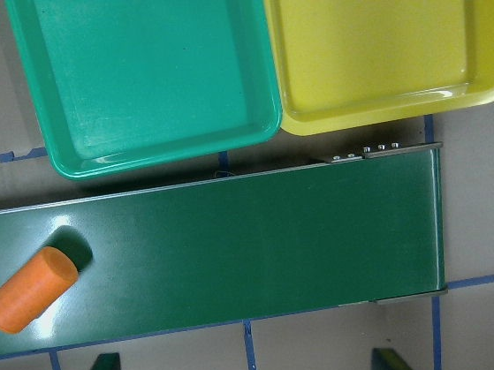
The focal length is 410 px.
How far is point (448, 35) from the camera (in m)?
0.441
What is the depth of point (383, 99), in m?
0.453
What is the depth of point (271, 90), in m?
0.421
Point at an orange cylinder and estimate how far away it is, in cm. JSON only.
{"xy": [49, 274], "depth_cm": 38.7}
